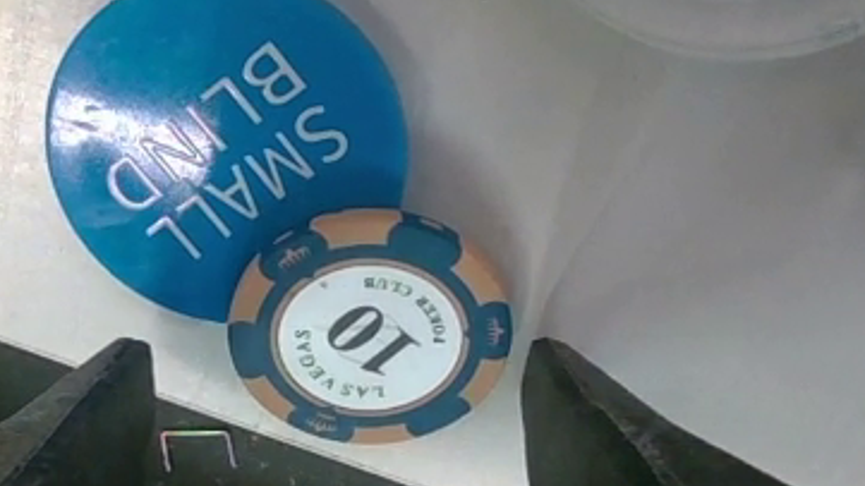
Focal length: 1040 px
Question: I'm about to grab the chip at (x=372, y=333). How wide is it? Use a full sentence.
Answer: The real-world width of the chip at (x=372, y=333) is close to 3.9 cm.

